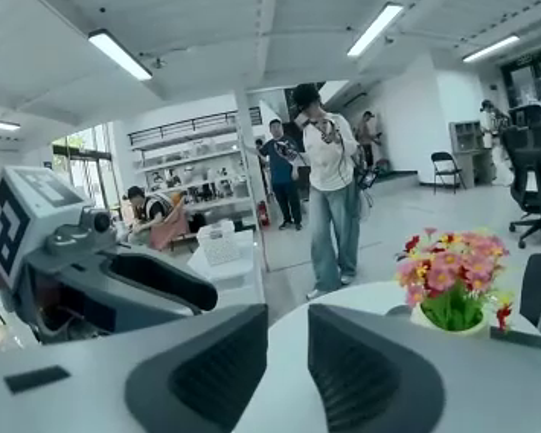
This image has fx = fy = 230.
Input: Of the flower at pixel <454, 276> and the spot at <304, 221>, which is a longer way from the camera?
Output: The spot at <304, 221>.
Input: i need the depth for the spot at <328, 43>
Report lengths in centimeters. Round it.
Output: 287 centimeters.
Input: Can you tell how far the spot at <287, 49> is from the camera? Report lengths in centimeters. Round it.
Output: 296 centimeters.
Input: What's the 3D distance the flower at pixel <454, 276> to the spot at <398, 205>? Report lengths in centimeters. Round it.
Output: 388 centimeters.
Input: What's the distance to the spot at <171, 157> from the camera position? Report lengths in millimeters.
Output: 3805 millimeters.
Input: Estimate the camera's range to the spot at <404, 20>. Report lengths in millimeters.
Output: 2255 millimeters.
